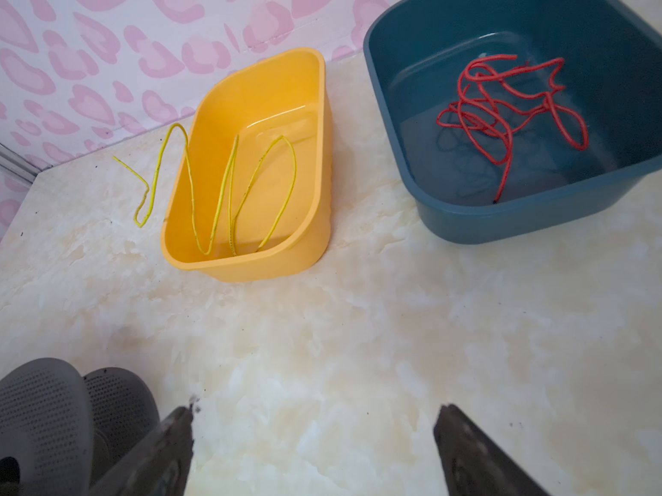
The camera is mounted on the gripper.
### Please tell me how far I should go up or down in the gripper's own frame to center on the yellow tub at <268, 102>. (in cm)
up: 9 cm

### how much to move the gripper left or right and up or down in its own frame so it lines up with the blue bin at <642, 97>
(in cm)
right: 22 cm / up: 9 cm

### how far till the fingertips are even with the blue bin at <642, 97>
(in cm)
15 cm

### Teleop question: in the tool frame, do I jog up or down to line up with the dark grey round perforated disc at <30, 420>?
down

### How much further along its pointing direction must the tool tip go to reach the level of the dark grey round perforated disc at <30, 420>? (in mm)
95 mm

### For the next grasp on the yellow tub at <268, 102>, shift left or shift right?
left

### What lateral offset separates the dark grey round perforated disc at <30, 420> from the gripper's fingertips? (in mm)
left: 229 mm

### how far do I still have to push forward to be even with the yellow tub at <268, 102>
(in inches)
14 in

